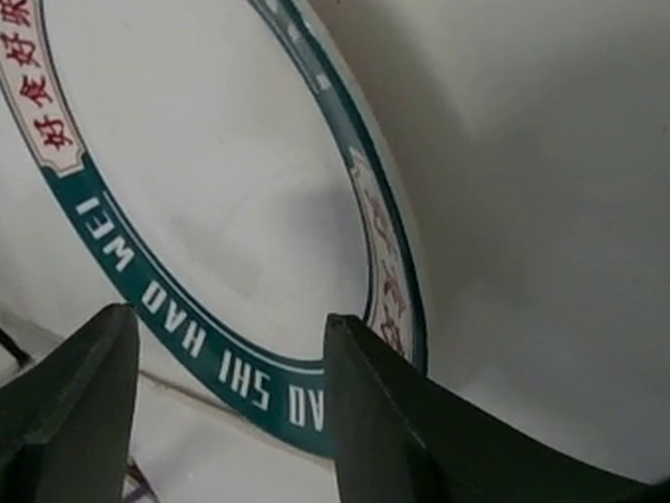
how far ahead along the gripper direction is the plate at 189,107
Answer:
about 70 mm
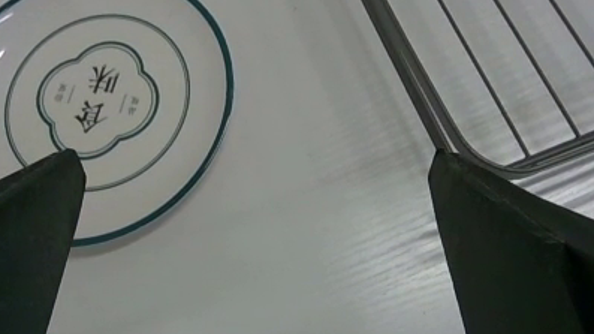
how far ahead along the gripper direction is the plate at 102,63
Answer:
about 174 mm
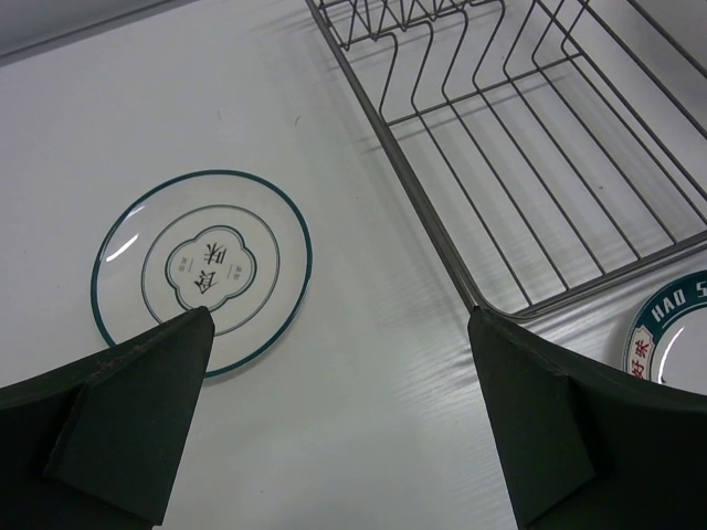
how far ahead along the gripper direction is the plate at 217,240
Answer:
about 173 mm
